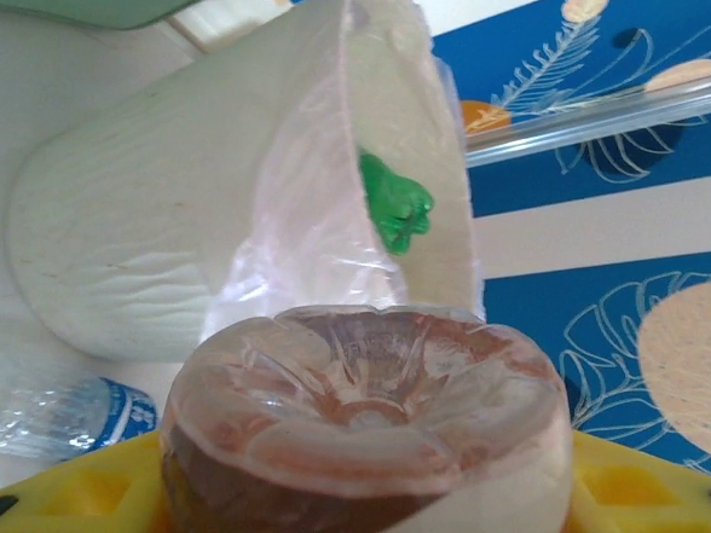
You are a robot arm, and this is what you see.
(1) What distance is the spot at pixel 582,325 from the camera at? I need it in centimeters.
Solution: 72
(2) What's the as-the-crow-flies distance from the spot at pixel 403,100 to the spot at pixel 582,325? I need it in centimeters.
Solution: 49
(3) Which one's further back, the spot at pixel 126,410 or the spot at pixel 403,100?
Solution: spot at pixel 403,100
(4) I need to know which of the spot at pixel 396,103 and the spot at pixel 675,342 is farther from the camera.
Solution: spot at pixel 675,342
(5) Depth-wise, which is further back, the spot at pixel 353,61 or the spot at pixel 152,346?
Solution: spot at pixel 353,61
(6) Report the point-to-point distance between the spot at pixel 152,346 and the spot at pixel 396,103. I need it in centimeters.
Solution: 28
